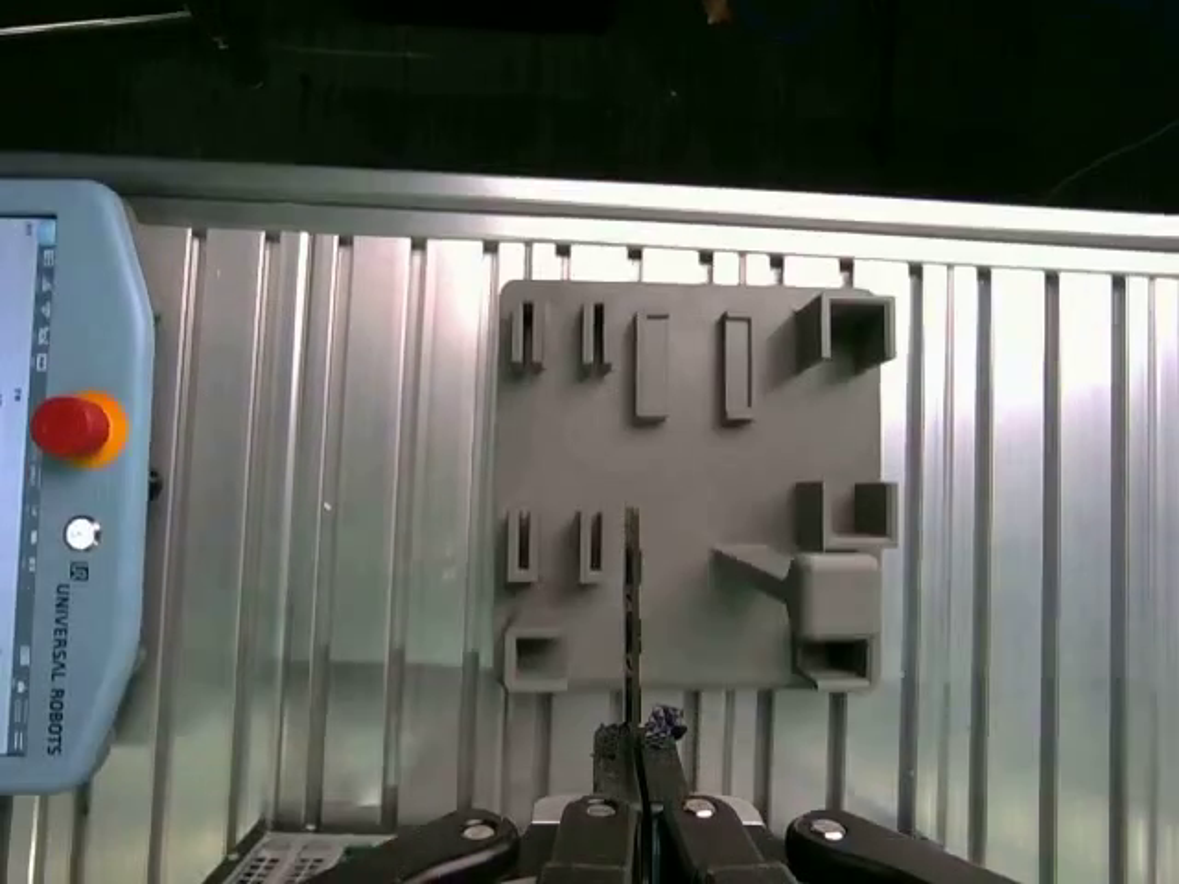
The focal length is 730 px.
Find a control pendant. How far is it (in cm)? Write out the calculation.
Location: (58, 518)
Edge pixels: (78, 181), (78, 785)
Apparent size = 785 - 181 = 604 px
Actual size ≈ 29.0 cm
Depth = focal length × actual size / apparent size = 730 × 29.0 / 604 = 35.0 cm
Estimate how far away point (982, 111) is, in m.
1.238
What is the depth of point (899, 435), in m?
0.403
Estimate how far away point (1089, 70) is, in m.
1.257
